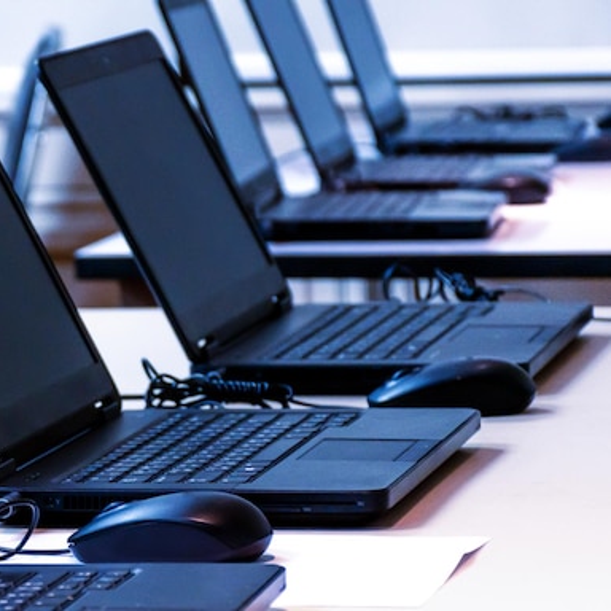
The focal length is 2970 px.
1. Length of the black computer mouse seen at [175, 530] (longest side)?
About 11 centimetres.
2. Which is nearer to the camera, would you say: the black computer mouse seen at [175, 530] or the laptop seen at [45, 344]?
The black computer mouse.
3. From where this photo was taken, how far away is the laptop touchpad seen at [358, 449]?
About 178 centimetres.
